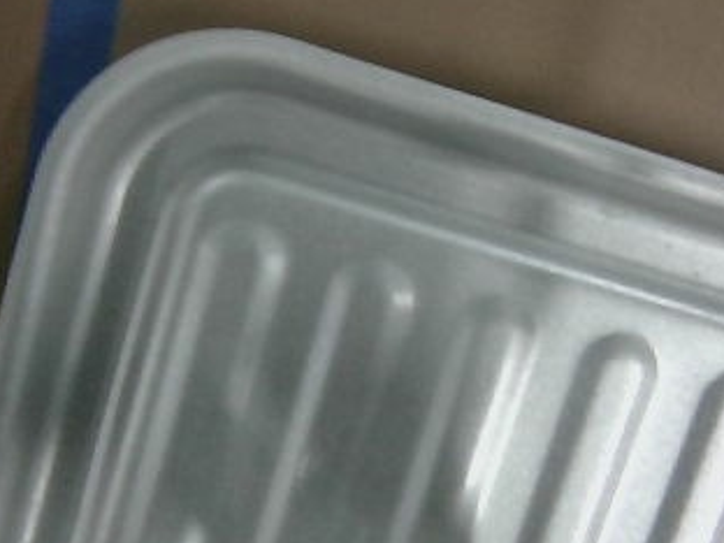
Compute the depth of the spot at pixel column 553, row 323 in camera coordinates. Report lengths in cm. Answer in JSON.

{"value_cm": 19.3}

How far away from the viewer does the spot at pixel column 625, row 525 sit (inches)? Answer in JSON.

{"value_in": 7.8}

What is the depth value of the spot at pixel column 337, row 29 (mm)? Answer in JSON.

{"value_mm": 187}

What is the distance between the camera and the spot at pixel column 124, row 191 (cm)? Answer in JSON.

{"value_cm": 18.8}

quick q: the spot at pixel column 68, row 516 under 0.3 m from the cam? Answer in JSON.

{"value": true}

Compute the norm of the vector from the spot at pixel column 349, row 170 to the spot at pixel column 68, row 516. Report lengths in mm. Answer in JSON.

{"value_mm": 81}

